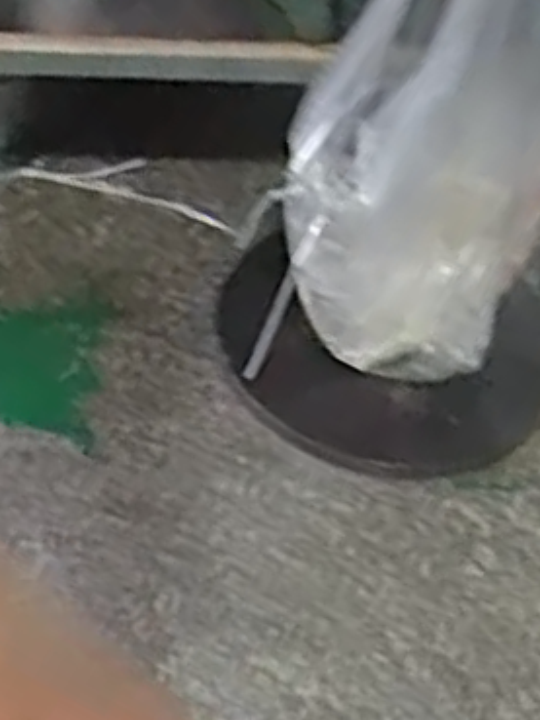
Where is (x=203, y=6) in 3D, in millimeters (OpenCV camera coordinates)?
(-68, -361, 1204)

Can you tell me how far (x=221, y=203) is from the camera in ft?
4.972

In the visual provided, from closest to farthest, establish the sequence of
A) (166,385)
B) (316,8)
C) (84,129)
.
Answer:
(316,8) < (166,385) < (84,129)

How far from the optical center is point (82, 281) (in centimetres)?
143.1

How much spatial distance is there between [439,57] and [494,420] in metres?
0.436

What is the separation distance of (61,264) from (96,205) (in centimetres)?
9.9

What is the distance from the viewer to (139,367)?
4.365ft

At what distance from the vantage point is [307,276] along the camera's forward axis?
110.8 cm

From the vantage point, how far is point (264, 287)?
116.6 centimetres

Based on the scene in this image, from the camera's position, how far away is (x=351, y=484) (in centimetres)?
123.7

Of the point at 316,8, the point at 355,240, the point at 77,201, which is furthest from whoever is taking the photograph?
the point at 77,201

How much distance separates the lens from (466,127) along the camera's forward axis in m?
1.140

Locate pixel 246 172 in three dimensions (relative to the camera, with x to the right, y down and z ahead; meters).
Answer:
(-0.031, -0.247, 1.566)

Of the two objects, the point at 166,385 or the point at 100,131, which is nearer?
the point at 166,385

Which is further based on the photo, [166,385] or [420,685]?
[166,385]

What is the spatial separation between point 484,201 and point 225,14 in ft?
1.062

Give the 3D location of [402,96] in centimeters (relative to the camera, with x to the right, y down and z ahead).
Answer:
(11.9, -23.7, 106.9)

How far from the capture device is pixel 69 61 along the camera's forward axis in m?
1.148

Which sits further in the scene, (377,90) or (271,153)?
(271,153)

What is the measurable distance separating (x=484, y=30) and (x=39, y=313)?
1.949 ft

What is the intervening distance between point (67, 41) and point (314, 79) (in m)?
0.238

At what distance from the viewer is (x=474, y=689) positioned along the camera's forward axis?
1107mm

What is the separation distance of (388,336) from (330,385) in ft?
0.852
